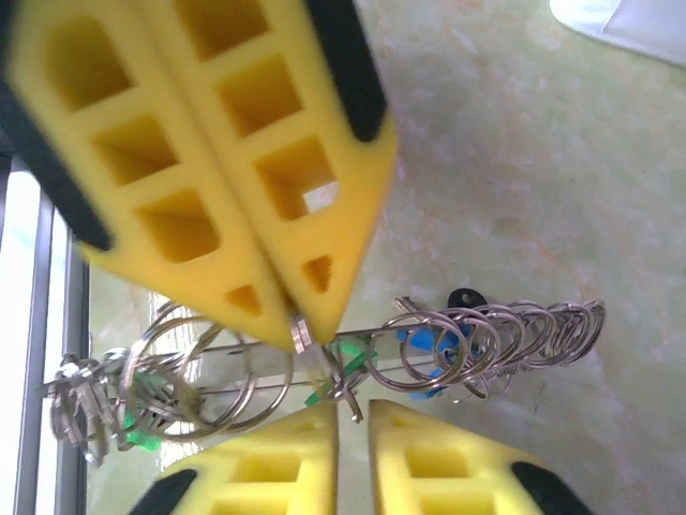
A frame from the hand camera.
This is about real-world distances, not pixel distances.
**Question:** So how far is the spot at (61,353) from the spot at (254,127)?
**Answer:** 22.0 cm

**Question:** Please estimate how far the spot at (554,107) lies from the spot at (304,304).
**Answer:** 28.0 cm

**Question:** What's the distance from my viewpoint to the spot at (61,353)?
**Answer:** 22.1 cm

**Question:** What's the range from the camera to the spot at (554,107)?
**Answer:** 28.0 cm

**Question:** What depth would a depth sensor at the camera report for the spot at (466,281)?
**Answer:** 23.2 cm

